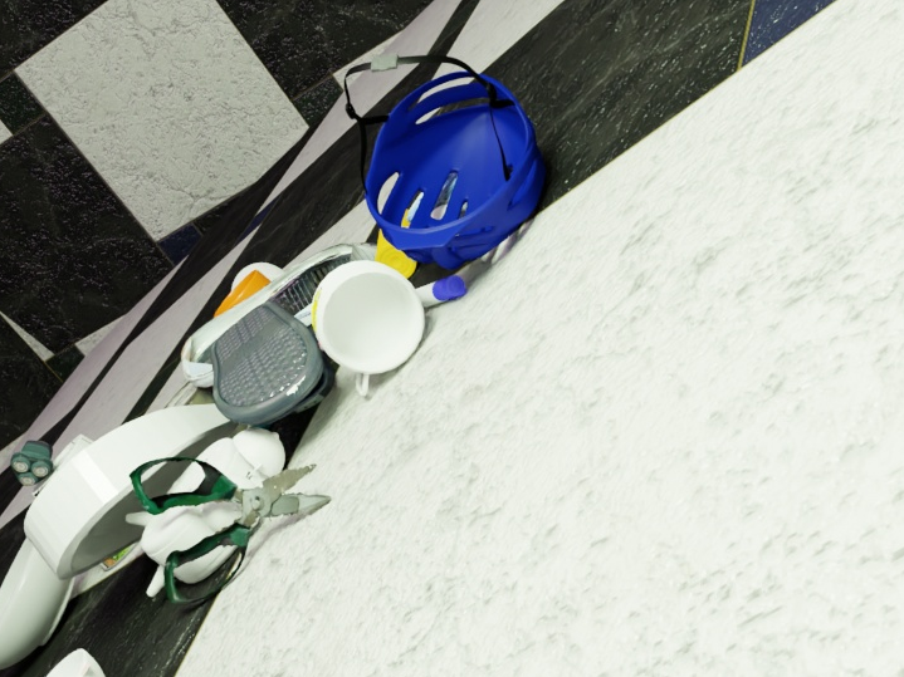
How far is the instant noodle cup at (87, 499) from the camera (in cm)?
134.9
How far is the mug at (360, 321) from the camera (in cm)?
100.3
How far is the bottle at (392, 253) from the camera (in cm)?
124.1
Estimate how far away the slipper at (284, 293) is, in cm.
128.0
